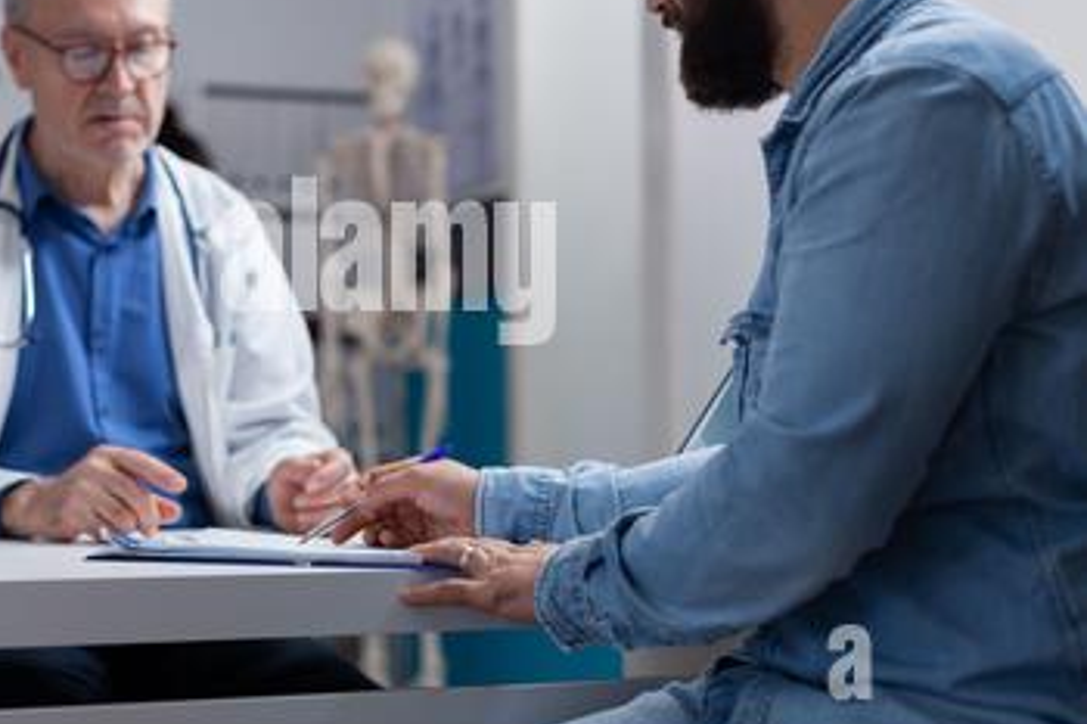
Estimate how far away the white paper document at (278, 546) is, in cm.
130.4
